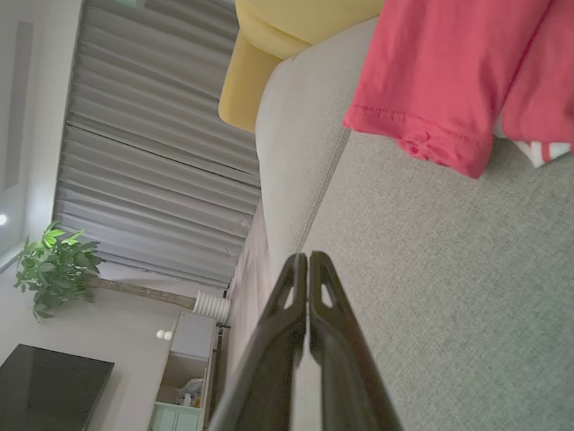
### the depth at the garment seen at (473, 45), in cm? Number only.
15.9

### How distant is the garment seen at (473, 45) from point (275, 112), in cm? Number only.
131.1

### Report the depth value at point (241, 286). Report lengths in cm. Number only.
335.5

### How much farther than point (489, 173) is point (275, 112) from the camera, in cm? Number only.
125.2

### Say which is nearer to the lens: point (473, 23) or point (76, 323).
point (473, 23)

